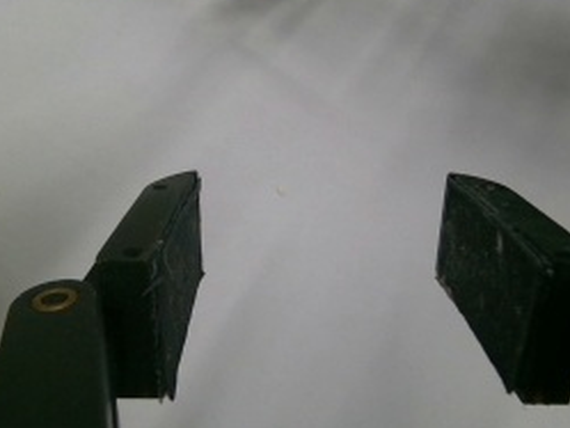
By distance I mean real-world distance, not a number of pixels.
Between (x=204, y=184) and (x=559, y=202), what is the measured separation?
0.596 feet

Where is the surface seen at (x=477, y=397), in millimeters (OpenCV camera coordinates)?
(75, 71, 196)

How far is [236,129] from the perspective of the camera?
220 millimetres

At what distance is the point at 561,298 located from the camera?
7.3 centimetres

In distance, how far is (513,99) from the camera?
0.284 meters

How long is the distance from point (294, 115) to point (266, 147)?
24mm

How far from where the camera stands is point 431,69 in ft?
0.905

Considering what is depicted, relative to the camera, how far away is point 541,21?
327 mm

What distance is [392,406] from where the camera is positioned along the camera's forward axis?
0.184 metres

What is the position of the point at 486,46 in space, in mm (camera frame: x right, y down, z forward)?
(121, -101, 299)

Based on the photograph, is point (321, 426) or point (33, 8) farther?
point (33, 8)

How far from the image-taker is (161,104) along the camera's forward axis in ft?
0.705

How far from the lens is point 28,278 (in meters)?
0.167

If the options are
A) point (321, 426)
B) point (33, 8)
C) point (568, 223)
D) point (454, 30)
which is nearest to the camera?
point (321, 426)

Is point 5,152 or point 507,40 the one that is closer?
point 5,152

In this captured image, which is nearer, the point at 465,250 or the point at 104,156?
the point at 465,250

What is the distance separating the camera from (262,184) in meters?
0.211

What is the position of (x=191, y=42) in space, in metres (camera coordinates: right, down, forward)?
(-0.045, -0.082, 0.235)

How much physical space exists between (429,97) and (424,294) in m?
0.112

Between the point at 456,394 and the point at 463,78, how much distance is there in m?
0.173

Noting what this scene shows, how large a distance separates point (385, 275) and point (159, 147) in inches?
4.25

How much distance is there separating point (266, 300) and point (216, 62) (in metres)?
0.117

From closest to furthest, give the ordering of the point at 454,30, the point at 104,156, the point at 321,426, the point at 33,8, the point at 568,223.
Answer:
the point at 321,426 < the point at 104,156 < the point at 33,8 < the point at 568,223 < the point at 454,30
